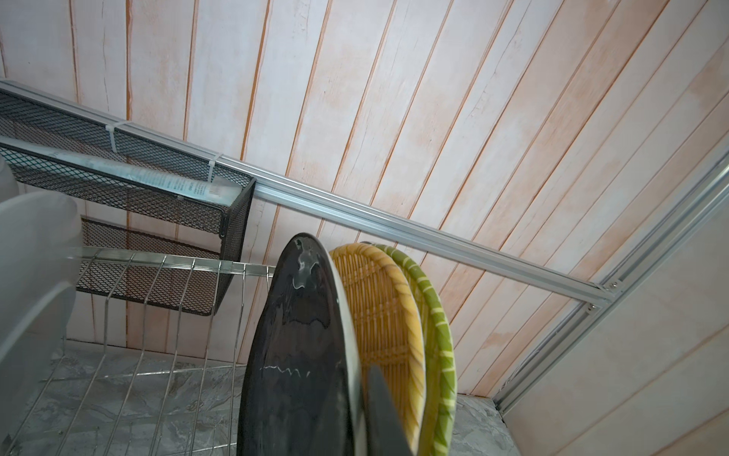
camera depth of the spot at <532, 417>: 63.4 centimetres.
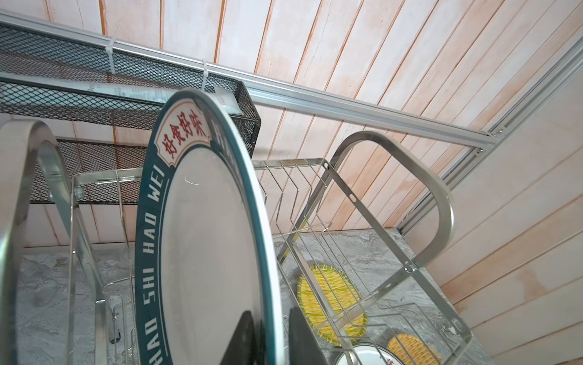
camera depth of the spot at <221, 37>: 33.3 centimetres.
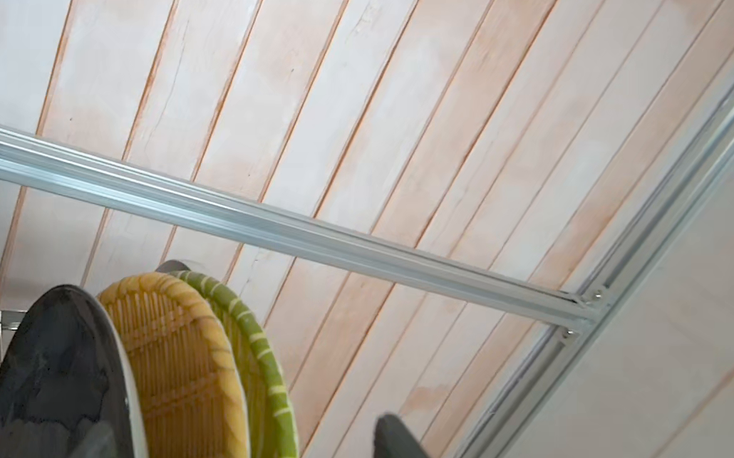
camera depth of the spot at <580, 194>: 65.9 centimetres.
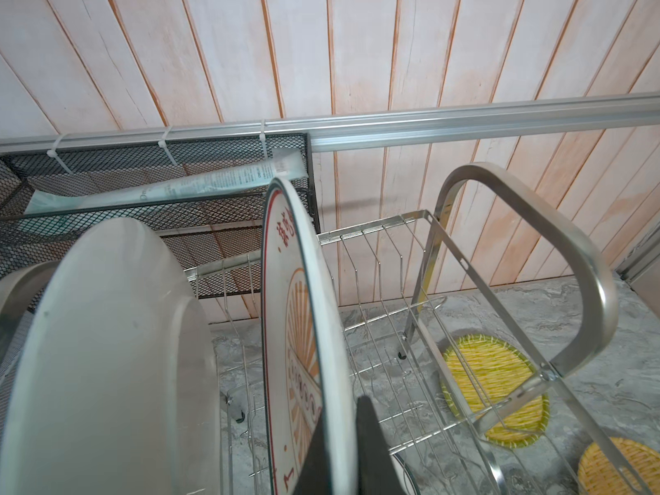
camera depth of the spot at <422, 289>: 36.1 centimetres.
